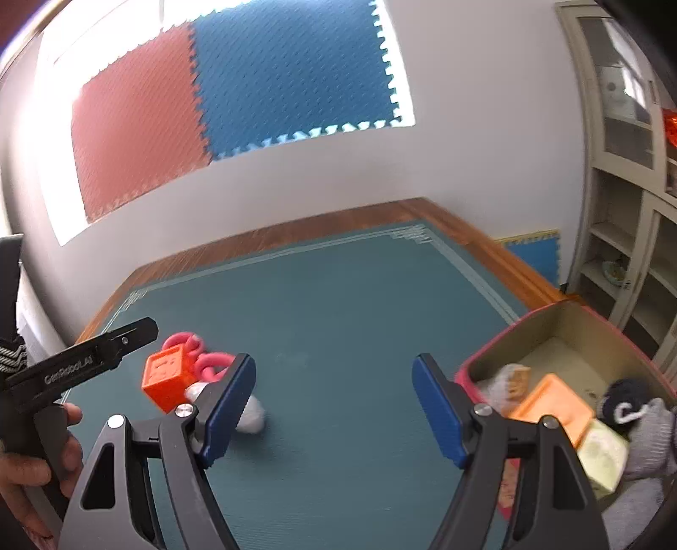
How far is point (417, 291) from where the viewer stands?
33.2 cm

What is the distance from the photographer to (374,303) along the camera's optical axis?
0.329m

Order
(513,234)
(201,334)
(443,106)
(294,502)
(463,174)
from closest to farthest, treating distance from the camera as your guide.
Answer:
(294,502) → (201,334) → (443,106) → (463,174) → (513,234)

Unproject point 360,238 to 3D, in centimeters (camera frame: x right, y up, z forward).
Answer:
(5.3, 9.8, 50.0)

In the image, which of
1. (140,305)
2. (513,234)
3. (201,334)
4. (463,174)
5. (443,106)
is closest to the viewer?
(201,334)

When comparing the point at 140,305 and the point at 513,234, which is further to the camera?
the point at 513,234

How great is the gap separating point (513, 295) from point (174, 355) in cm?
41.3

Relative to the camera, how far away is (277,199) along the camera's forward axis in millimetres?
678

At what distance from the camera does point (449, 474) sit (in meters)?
0.142

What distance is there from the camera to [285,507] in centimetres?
14.3

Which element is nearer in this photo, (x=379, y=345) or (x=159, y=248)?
(x=379, y=345)

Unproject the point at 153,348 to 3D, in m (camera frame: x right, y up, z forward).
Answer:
(-0.286, -0.094, 0.335)

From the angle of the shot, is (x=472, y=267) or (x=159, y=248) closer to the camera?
(x=472, y=267)

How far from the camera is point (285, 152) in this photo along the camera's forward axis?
2.018ft

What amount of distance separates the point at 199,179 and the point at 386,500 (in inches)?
31.04

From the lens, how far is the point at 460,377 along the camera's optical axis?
0.497ft

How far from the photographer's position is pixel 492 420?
6.2 centimetres

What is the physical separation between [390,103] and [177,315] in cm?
72.4

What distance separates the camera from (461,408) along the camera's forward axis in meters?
0.071

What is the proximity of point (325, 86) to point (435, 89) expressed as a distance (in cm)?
31.0

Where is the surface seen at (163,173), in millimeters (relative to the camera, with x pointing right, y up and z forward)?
(-513, 350, 606)

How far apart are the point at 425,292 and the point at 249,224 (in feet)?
1.825

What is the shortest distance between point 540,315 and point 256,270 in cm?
44.8
